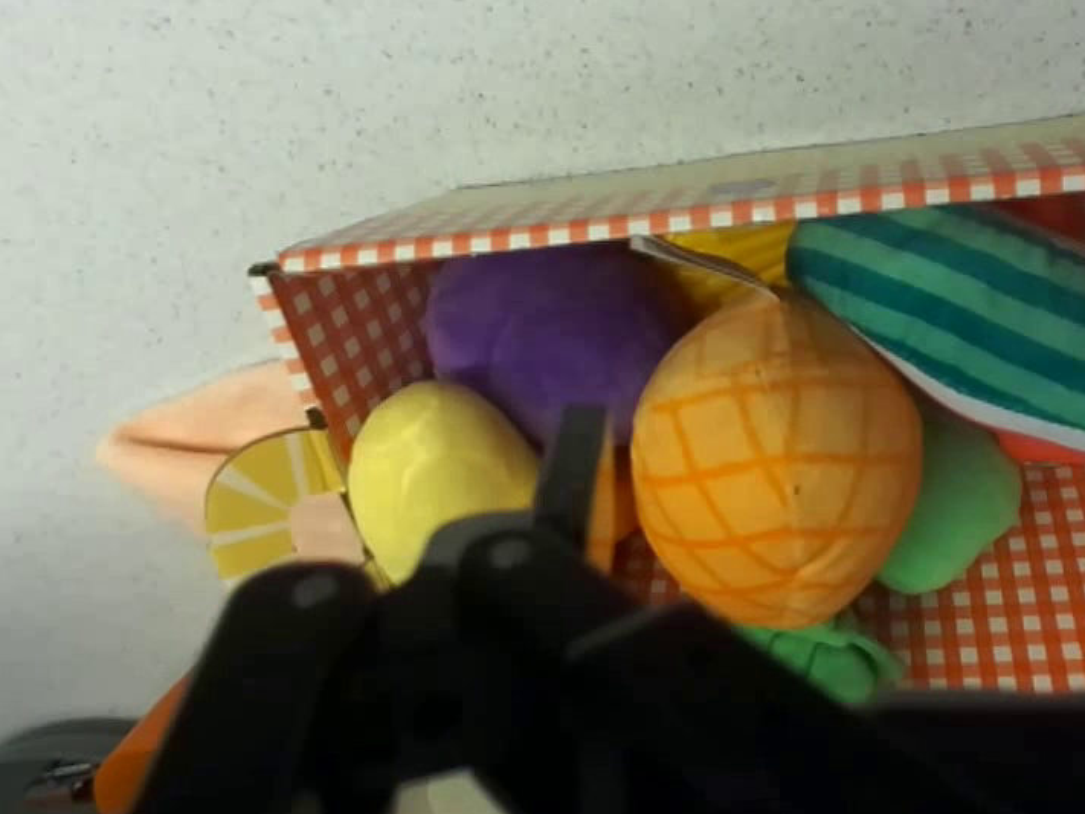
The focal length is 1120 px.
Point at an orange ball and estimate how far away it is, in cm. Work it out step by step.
Location: (774, 449)
Edge pixels: (650, 381), (893, 544)
Span in the image = √((893 − 650)² + (544 − 381)²) = 293 px
Actual span ≈ 7.8 cm
Depth = focal length × actual span / span in the image = 1120 × 7.8 / 293 = 29.8 cm
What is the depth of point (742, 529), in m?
0.285
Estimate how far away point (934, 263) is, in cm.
28.0
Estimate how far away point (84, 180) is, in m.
0.417
